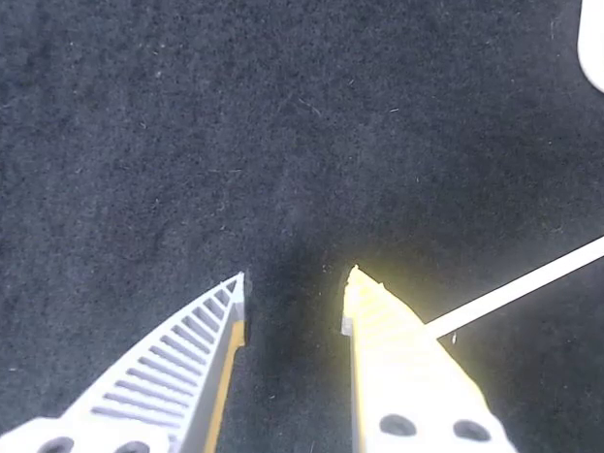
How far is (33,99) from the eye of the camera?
0.480 feet

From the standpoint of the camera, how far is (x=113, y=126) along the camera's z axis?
0.15 metres

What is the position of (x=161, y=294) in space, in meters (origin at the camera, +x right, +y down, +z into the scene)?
(-0.046, 0.022, 0.145)

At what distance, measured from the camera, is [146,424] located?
8.1 centimetres

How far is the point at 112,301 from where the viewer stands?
5.64 inches

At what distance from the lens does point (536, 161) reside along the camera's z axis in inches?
6.41

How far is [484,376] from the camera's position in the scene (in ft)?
0.51

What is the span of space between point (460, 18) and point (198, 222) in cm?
12.1

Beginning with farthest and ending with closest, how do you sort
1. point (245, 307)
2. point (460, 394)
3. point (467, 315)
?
point (467, 315)
point (245, 307)
point (460, 394)

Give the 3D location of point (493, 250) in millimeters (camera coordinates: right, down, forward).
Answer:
(68, 9, 159)

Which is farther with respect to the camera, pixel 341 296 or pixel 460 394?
pixel 341 296

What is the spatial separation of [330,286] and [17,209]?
0.11 metres

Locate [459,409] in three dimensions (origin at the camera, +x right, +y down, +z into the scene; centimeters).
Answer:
(2.8, 3.2, 7.9)

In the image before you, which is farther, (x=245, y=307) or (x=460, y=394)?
(x=245, y=307)

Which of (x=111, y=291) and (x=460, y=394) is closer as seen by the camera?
(x=460, y=394)

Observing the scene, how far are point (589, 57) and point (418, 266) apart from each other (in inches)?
4.09

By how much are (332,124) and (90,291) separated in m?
0.10

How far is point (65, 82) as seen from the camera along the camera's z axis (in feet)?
0.48

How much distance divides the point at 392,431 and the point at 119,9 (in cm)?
15.4

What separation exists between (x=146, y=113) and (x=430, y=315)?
0.395 feet

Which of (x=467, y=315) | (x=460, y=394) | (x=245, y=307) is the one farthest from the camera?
(x=467, y=315)

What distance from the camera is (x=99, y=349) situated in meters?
0.14

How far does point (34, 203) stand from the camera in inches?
5.66
